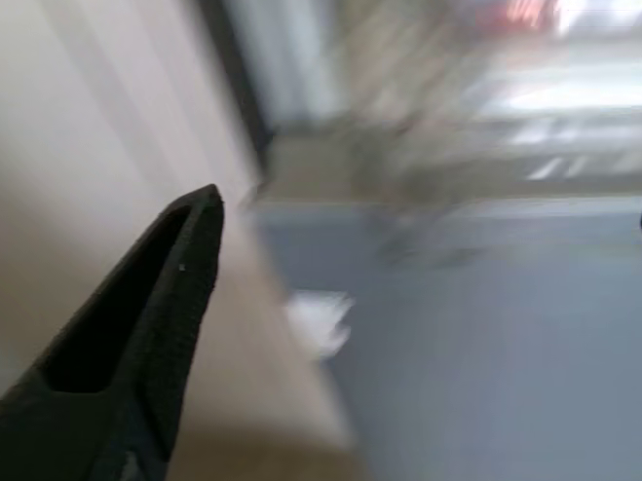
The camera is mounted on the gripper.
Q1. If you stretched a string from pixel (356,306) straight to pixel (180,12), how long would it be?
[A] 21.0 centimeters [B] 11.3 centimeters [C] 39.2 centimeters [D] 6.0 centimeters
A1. A

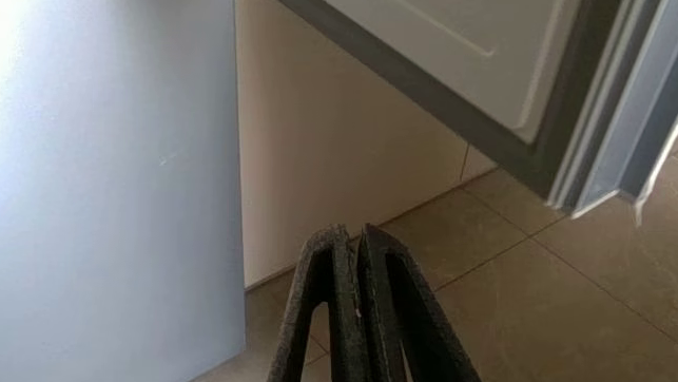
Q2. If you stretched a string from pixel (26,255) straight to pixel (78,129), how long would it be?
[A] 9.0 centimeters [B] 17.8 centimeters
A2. B

